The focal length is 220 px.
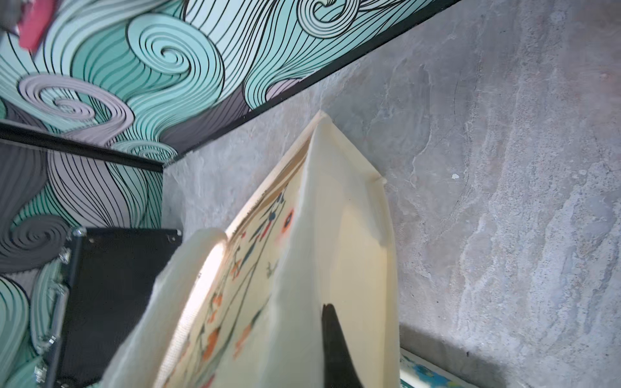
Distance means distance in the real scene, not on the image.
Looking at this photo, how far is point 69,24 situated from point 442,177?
2.023ft

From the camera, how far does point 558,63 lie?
0.904ft

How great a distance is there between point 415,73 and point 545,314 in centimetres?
34.9

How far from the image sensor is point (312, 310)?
0.089 metres

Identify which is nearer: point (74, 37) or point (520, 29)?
point (520, 29)

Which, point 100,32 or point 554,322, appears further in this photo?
point 100,32

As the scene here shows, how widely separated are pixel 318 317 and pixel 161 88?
23.00 inches

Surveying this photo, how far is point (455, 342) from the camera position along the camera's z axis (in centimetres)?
28.1

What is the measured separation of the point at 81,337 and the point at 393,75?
760 millimetres

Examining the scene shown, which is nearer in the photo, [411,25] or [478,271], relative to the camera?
[478,271]

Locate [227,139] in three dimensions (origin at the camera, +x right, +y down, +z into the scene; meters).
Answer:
(-0.237, -0.130, 0.583)

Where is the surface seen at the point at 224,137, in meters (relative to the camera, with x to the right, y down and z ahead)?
(-0.248, -0.138, 0.590)

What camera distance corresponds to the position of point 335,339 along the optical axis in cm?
7.3

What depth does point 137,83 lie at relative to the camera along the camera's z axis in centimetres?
46.1

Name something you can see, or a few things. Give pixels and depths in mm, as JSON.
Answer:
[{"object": "black briefcase", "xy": [117, 295], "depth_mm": 486}]

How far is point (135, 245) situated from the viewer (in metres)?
0.530

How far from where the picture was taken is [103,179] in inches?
24.88

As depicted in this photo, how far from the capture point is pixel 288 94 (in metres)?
0.517
